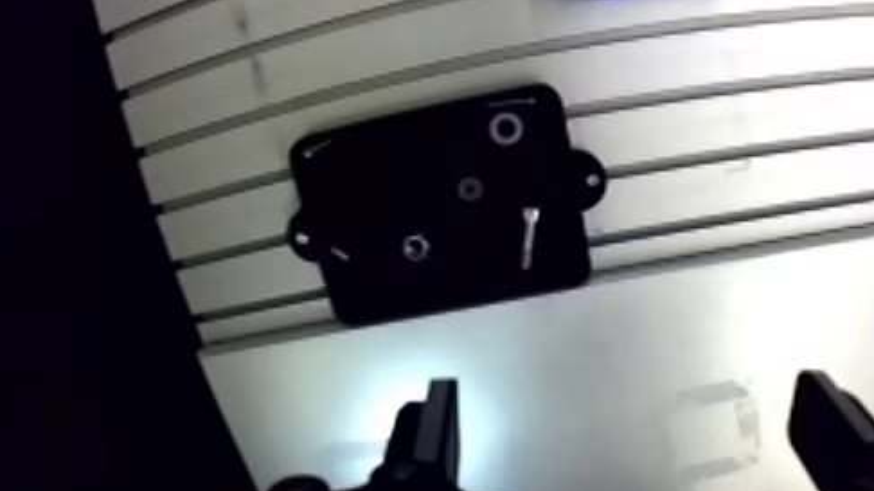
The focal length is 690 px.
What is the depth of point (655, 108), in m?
0.48
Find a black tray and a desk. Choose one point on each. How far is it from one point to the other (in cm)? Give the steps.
Black tray: pixel (371, 164), depth ≈ 48.8 cm
Desk: pixel (862, 310), depth ≈ 52.5 cm
Offset in the image plane ≈ 41.0 cm
Depth offset = 52.5 - 48.8 = 3.7 cm
Straight-line distance = √(offset in the image plane² + depth offset²) = √(41.0² + 3.7²) = 41.2 cm
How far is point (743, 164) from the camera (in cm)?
49.1
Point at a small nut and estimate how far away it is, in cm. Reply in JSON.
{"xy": [416, 249], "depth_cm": 51.3}
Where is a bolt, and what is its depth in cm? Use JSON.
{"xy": [531, 234], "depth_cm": 50.4}
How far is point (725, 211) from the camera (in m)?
0.51
